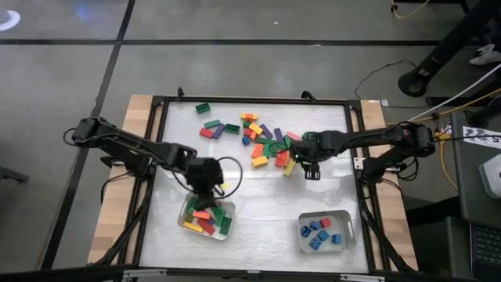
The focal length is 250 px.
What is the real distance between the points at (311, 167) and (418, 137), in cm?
35.4
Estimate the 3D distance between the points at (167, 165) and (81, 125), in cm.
26.1
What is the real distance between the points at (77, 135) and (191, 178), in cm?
33.3
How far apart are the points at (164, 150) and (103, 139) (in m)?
0.156
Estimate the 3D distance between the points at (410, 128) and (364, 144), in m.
0.138
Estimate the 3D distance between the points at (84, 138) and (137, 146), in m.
0.147
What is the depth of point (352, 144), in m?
0.729
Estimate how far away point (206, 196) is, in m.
0.766
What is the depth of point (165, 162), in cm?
69.2
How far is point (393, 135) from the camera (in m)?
0.672
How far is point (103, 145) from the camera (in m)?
0.752
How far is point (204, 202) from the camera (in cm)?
74.8
